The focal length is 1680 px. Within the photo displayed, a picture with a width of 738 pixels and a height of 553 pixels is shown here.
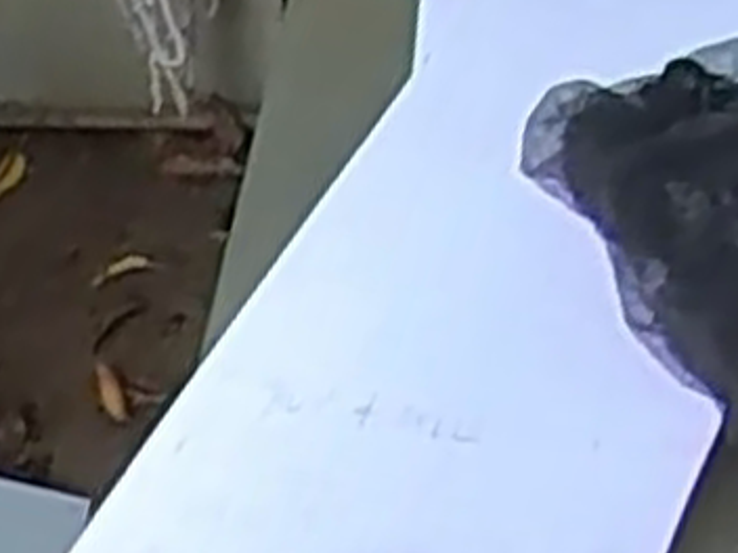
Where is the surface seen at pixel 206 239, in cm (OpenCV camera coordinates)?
(-19.4, -4.4, 202.3)

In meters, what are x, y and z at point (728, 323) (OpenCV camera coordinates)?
(0.125, 0.016, 0.579)

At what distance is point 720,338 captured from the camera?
577 mm

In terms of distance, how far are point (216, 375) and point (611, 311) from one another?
0.155m

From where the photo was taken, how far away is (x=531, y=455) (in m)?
0.584

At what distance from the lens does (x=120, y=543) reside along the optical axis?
0.593 metres

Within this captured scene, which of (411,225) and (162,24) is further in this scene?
(162,24)

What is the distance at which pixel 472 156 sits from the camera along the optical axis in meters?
0.721

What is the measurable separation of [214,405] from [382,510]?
0.296 ft

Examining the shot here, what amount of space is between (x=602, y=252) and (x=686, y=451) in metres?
0.102

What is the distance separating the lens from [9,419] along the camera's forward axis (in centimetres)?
176.5

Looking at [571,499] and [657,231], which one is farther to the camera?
[657,231]

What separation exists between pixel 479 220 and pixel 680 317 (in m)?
0.122

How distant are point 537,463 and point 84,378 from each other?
133.0cm

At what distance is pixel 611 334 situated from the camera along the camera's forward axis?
610 millimetres

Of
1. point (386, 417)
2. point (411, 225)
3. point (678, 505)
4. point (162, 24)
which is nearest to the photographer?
point (678, 505)

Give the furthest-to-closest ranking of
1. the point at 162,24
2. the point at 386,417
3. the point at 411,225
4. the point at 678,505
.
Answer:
the point at 162,24, the point at 411,225, the point at 386,417, the point at 678,505

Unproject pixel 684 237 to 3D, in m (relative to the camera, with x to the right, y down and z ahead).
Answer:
(0.117, -0.014, 0.613)

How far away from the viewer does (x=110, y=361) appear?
1.833 m

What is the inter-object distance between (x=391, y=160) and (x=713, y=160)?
0.175m

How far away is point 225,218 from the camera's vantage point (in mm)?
2040

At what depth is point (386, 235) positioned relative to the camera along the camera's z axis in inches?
27.56
